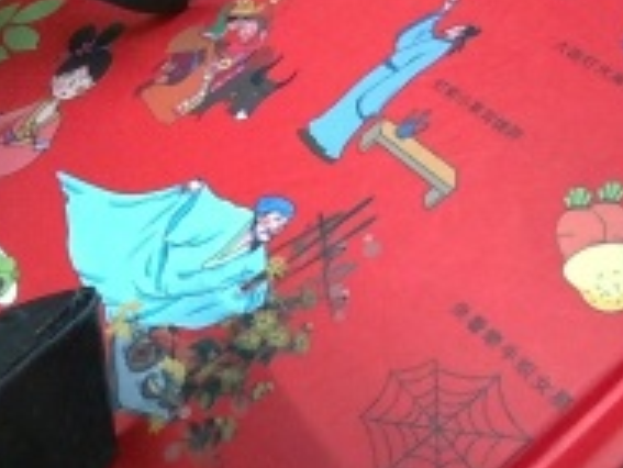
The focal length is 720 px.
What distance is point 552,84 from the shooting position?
0.348ft

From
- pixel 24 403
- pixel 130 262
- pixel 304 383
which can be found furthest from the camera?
pixel 130 262

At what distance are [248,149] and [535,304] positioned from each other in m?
0.057

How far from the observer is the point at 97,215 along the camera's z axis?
12.6 centimetres

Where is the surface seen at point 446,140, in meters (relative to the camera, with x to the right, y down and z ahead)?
(0.021, -0.014, 0.107)

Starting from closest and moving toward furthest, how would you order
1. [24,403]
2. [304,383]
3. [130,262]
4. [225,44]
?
[24,403], [304,383], [130,262], [225,44]

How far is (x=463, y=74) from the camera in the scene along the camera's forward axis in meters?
0.114

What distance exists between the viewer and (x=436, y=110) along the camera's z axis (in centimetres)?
11.2

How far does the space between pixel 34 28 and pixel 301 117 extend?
81mm

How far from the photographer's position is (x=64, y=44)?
0.161 meters

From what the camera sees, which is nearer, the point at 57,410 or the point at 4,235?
the point at 57,410

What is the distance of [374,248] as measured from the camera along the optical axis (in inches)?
3.97

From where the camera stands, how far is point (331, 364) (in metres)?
0.093

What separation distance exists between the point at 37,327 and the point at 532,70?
3.09 inches

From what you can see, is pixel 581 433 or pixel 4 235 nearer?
pixel 581 433

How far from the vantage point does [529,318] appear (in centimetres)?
8.6

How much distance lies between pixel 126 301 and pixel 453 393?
0.054 m

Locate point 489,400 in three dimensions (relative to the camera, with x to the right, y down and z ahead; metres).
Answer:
(0.021, 0.020, 0.082)

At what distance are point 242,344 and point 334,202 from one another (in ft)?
0.083

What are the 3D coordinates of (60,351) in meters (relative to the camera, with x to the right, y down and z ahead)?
(-0.026, 0.012, 0.077)

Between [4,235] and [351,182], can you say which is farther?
[4,235]

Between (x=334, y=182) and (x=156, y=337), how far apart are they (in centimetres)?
3.5

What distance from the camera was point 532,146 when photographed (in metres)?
0.101
